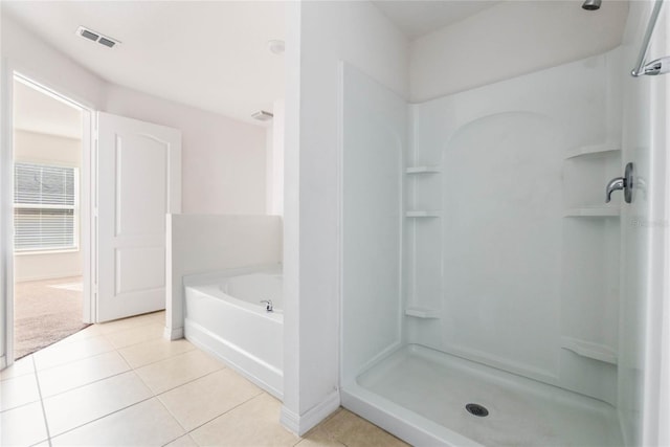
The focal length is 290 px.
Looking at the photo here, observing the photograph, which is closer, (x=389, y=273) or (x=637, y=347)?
(x=637, y=347)

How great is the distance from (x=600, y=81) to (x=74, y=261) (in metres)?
7.28

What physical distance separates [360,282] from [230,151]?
3.18m

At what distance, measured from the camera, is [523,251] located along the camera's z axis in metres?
1.79

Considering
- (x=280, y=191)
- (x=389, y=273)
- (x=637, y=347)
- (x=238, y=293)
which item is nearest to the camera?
(x=637, y=347)

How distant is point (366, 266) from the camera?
5.96 ft

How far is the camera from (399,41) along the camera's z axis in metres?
2.13

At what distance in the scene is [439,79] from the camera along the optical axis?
6.94ft

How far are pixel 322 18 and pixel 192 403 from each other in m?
2.17

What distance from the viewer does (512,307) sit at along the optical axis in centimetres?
182

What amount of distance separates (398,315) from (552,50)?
1.88m

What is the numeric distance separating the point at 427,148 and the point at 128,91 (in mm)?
3222

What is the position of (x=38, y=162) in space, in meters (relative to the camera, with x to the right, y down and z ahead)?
(-4.92, -1.01, 4.86)

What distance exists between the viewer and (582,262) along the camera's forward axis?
1.59m

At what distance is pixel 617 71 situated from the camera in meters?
1.46

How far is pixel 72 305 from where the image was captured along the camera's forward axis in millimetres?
3490

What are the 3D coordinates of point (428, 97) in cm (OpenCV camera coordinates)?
(69, -93, 216)

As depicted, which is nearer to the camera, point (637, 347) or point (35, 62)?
point (637, 347)

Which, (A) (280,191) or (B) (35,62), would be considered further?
(A) (280,191)

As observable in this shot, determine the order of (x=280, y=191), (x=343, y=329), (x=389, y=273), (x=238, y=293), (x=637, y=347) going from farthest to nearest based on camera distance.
(x=280, y=191) → (x=238, y=293) → (x=389, y=273) → (x=343, y=329) → (x=637, y=347)

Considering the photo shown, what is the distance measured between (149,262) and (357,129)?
2.79 metres

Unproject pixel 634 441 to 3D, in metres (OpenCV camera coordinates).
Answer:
(1.06, 0.77, 1.04)

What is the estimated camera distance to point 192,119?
12.2ft
